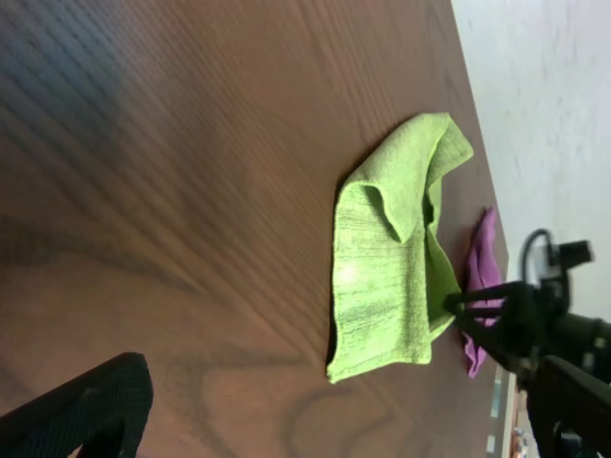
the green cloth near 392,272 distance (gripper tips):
29.3 centimetres
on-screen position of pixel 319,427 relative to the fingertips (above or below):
below
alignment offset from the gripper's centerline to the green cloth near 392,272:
5.3 centimetres to the right, 13.2 centimetres down
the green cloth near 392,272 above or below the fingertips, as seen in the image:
above
